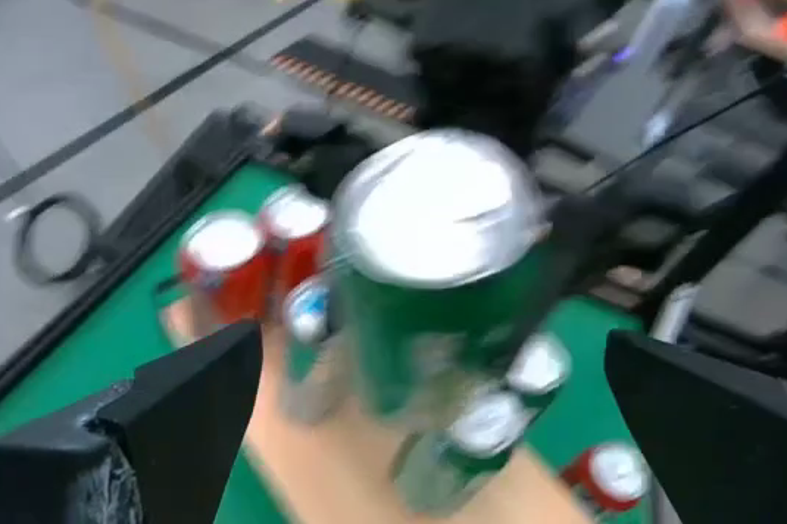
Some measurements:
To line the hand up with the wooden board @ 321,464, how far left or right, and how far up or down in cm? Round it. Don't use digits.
six centimetres left, twenty-three centimetres down
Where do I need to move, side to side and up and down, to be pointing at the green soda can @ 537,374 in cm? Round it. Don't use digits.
ten centimetres right, thirteen centimetres down
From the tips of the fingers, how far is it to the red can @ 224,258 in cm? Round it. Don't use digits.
twenty-seven centimetres
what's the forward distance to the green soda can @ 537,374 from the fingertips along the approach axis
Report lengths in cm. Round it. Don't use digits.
nineteen centimetres
